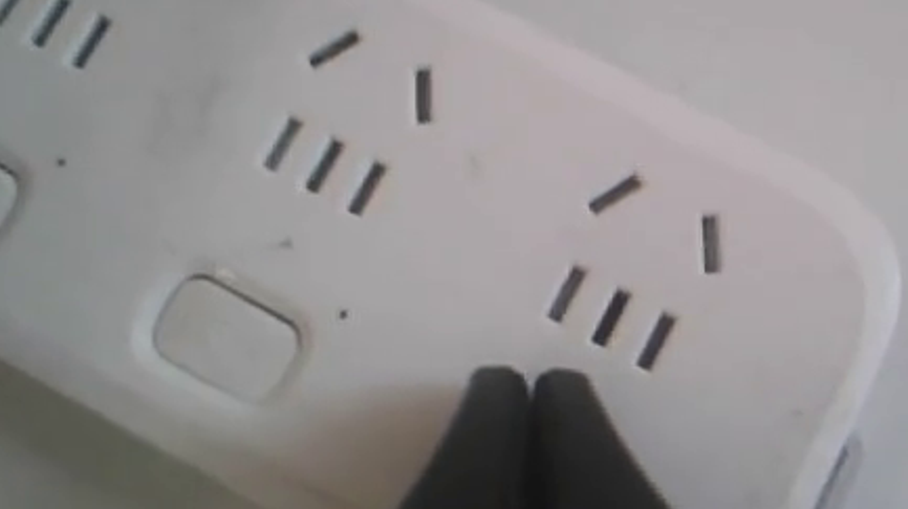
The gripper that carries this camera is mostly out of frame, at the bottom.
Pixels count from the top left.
How far left/right, up/down and in/out from the fingertips is the power strip at (x=447, y=135) (centimetres)? A rough figure will do. Spell it out. -> left one centimetre, then up four centimetres, then forward two centimetres
